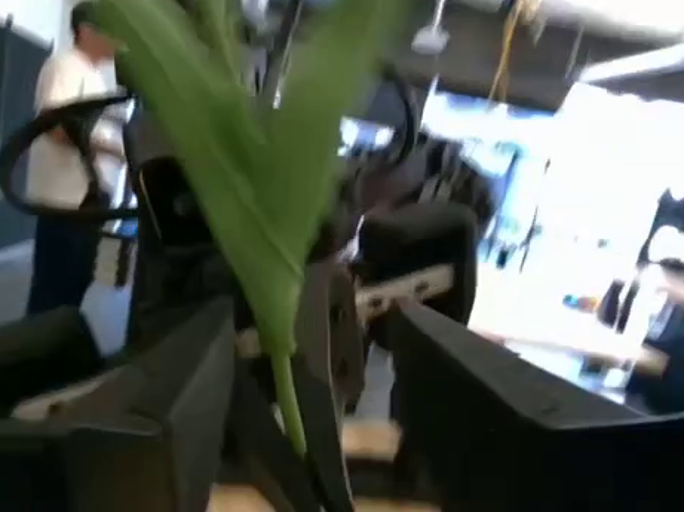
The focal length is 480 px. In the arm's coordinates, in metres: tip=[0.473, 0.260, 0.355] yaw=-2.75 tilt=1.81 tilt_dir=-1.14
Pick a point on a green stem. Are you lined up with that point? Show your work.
Green stem: at (285, 399)
Spot straight below the gripper: (292, 483)
Gap right in the image ≈ -0.005 m
Gap up in the image ≈ 0.010 m
Image right, in the arm's axes = (cos(yaw), sin(yaw)) = (cos(-2.75), sin(-2.75)) = (-0.924, -0.382)
Image up, in the arm's axes = (-sin(yaw), cos(yaw)) = (0.382, -0.924)
Move = gap right · image right + gap up · image up = -0.005 · (-0.924, -0.382) + 0.010 · (0.382, -0.924) = (0.008, -0.007) m
Target = tip + move = (0.473, 0.260) + (0.008, -0.007) = (0.481, 0.253) m
Distance to move = √(0.008² + (-0.007)²) = 0.011 m
Lined up (within 0.02 m)? 0.011 < 0.02, so yes
